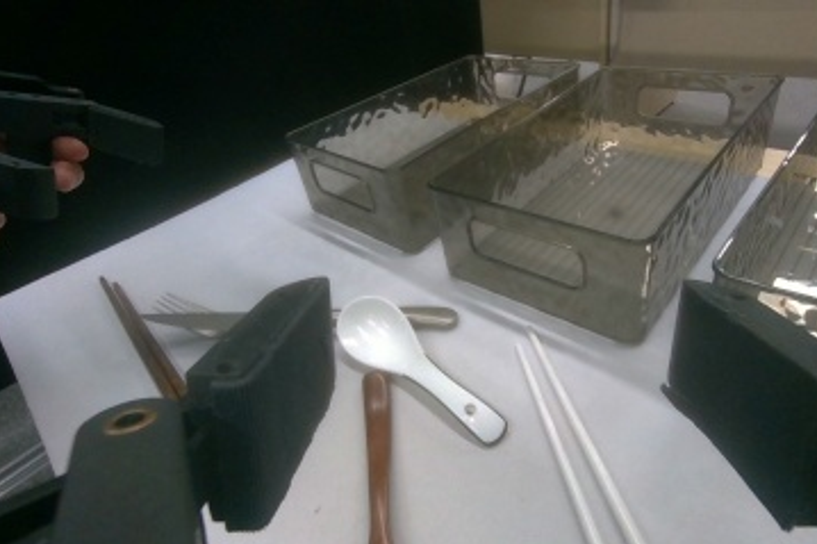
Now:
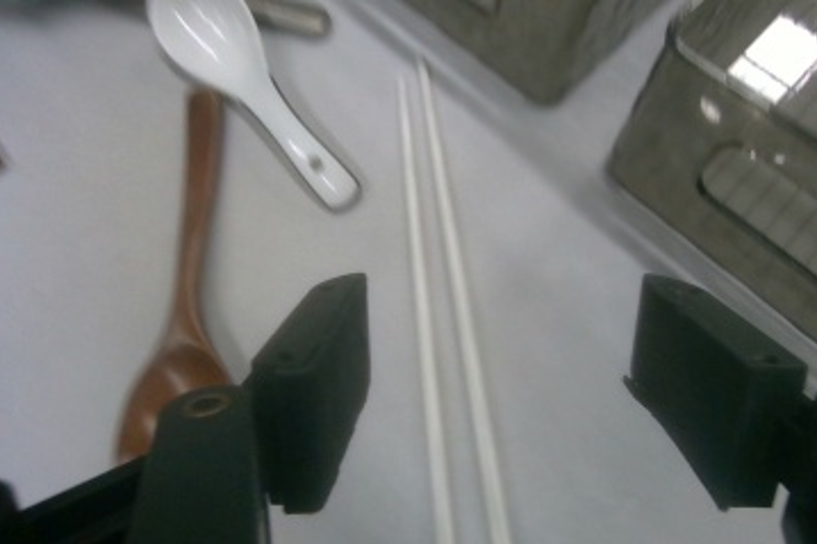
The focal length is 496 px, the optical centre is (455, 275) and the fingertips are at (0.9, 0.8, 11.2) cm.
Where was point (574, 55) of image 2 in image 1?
[646, 305]
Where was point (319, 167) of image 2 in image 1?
[473, 411]
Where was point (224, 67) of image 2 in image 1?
[390, 355]
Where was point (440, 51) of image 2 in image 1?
[541, 322]
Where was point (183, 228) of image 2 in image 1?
[368, 474]
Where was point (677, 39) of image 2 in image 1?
[722, 269]
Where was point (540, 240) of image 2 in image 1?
[667, 444]
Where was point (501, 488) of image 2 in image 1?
out of view
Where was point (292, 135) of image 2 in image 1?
[448, 392]
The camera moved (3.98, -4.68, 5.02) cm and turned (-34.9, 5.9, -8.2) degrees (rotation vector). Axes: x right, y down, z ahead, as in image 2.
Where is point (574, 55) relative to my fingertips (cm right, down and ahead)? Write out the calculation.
Match in image 1: (646, 305)
Lens distortion: small
Without the rotation = (646, 305) rotated by (34.9, -5.9, 8.2) degrees = (628, 7)
Parallax in x = 628 - 574 = 54 px
Pixels from centre = 628 - 455 = 173 px
Depth = (focal length × move right - pixels from centre × move ahead) / parallax = (496 × 3.98 - 173 × 5.02) / 54 = (1974.08 - 868.46) / 54 = 1105.62 / 54 = 20.5 cm
Right of the camera = (x - centre x) × depth / focal length = (574 - 455) × 20.5 / 496 = 4.9 cm
Down from the camera = (y - centre y) × depth / focal length = (55 - 275) × 20.5 / 496 = -9.1 cm
From the fingertips = (right, down, depth) - fingertips = (4.9, -9.1, 20.5) - (0.9, 0.8, 11.2) = (4.0, -9.9, 9.3) cm
If I closed now, would that point be between the fingertips? no
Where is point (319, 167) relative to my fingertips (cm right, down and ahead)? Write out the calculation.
Match in image 1: (473, 411)
Lens distortion: small
Without the rotation = (473, 411) rotated by (34.9, -5.9, 8.2) degrees = (423, 97)
Parallax in x = 423 - 319 = 104 px
Pixels from centre = 423 - 455 = -32 px
Depth = (focal length × move right - pixels from centre × move ahead) / parallax = (496 × 3.98 - (-32) × 5.02) / 104 = (1974.08 - (-160.64)) / 104 = 2134.72 / 104 = 20.5 cm
Right of the camera = (x - centre x) × depth / focal length = (319 - 455) × 20.5 / 496 = -5.6 cm
Down from the camera = (y - centre y) × depth / focal length = (167 - 275) × 20.5 / 496 = -4.5 cm
From the fingertips = (right, down, depth) - fingertips = (-5.6, -4.5, 20.5) - (0.9, 0.8, 11.2) = (-6.5, -5.3, 9.3) cm
If I closed now, would that point be between the fingertips? no
